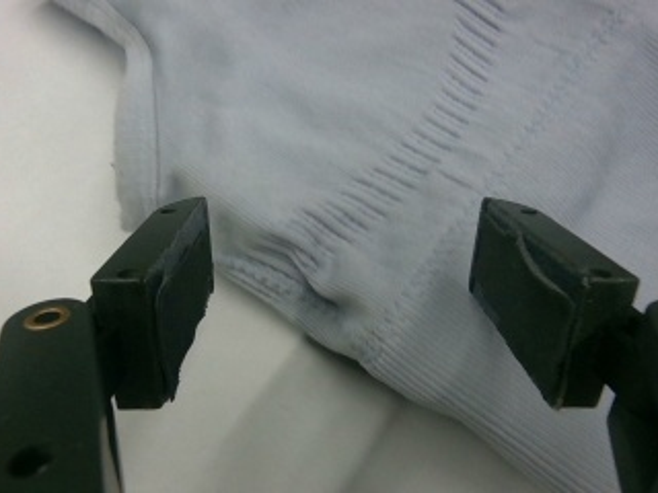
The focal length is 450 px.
1. If I'm looking through this camera, how far away is pixel column 79, row 177 (cm)? Leave out the unit.
16.9
2. farther from camera: pixel column 422, row 311 or pixel column 585, row 352?
pixel column 422, row 311
3. Relative to the camera, is pixel column 340, row 181 nearer than pixel column 603, row 366? (yes/no)
no
